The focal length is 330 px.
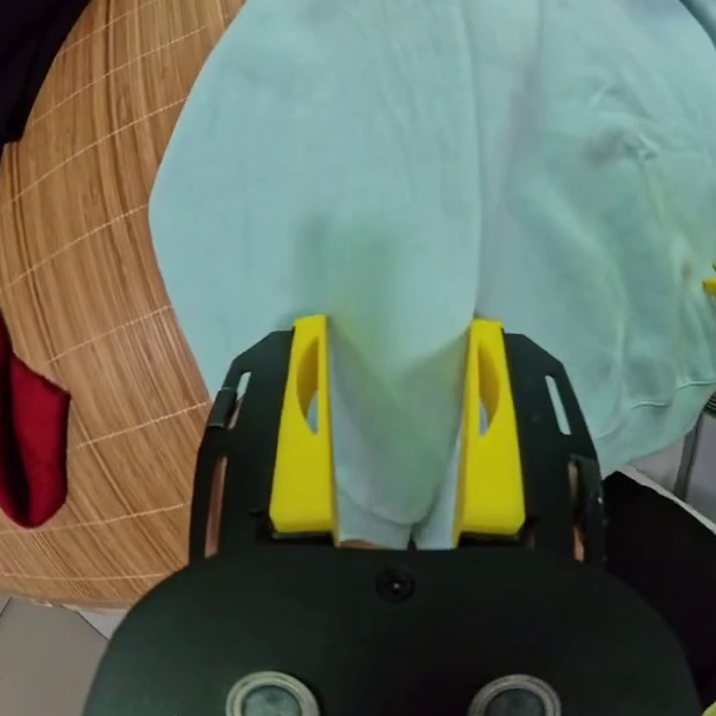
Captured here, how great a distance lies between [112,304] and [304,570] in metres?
0.25

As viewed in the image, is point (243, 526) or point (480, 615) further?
point (243, 526)

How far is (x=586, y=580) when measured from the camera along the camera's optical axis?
0.146 ft

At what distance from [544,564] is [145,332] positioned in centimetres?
26.3

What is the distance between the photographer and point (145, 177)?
18.8 centimetres

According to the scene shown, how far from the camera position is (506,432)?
8.0 centimetres

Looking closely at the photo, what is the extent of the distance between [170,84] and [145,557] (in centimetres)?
43.5

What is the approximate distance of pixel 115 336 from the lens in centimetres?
21.8

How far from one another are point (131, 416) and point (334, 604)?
10.52 inches

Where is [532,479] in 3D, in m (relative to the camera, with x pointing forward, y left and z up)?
(0.069, -0.041, -0.030)

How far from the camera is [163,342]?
224mm

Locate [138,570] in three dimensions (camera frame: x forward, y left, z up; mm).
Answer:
(291, 253, -244)

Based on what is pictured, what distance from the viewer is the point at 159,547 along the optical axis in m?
0.28

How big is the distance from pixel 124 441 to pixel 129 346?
9.1 centimetres

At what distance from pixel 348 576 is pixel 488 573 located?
2.4cm

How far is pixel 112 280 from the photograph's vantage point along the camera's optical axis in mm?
206

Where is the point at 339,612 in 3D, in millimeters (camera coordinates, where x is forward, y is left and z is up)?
(46, 4, -42)

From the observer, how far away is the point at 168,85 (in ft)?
0.55

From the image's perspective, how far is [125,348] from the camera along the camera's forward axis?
222 mm
